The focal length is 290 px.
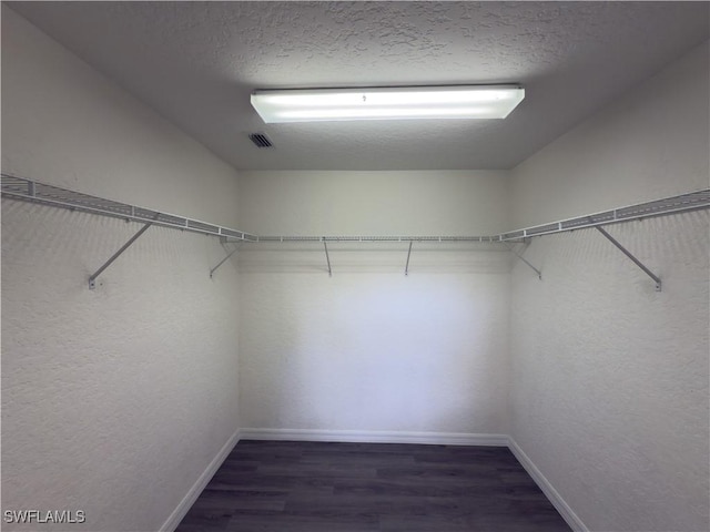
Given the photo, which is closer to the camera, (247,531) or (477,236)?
(247,531)

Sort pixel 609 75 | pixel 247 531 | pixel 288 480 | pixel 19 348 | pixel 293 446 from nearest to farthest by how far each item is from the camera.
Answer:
pixel 19 348 → pixel 609 75 → pixel 247 531 → pixel 288 480 → pixel 293 446

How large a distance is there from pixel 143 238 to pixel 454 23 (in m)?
1.65

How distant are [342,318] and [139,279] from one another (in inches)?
59.6

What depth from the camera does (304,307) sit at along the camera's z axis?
8.30 ft

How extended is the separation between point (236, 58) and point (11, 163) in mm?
842

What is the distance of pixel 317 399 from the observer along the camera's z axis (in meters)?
2.53

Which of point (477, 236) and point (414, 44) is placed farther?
point (477, 236)

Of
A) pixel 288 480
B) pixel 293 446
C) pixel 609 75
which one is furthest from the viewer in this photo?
pixel 293 446

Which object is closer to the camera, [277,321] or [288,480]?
[288,480]

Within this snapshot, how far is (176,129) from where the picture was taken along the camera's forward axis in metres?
1.71

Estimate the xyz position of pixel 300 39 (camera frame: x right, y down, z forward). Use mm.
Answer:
(-201, -832, 1047)

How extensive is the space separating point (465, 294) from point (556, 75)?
1.65 metres

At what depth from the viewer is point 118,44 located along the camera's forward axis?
42.2 inches

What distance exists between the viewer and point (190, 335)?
1.83m

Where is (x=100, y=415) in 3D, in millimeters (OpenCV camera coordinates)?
(-1089, 638, 1222)

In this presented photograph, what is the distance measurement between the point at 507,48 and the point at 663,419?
1.62 metres

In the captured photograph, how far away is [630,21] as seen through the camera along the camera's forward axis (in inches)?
37.8

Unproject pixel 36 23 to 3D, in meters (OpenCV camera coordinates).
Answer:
(-1.09, -0.83, 0.98)

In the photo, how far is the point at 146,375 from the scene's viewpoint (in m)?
1.47

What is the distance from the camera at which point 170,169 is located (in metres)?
1.66

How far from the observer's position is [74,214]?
1131 mm

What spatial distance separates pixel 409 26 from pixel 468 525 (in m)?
2.57
